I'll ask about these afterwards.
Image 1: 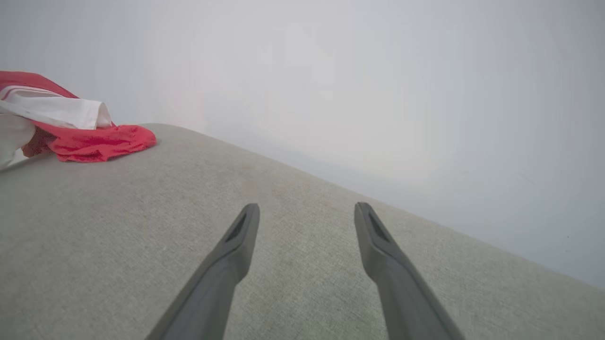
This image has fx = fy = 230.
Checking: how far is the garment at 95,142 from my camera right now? 34.6 centimetres
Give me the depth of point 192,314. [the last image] 5.7 centimetres
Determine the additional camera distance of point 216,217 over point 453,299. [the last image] 6.4 centimetres
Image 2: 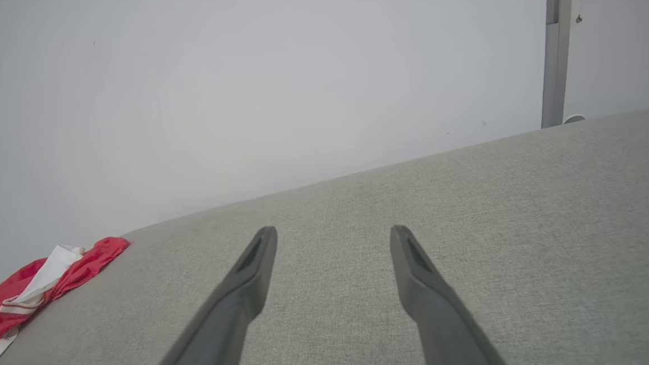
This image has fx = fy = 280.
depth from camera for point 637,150 25.9 centimetres
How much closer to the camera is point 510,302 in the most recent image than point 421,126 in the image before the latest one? 14.9 centimetres
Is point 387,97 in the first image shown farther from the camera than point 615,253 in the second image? yes
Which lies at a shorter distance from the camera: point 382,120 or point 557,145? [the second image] point 557,145
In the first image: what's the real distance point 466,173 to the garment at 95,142 55.6 centimetres
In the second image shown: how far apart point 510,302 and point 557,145 22.5 centimetres
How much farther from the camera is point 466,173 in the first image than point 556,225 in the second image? 11.2 centimetres
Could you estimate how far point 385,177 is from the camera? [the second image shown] 37.9 centimetres
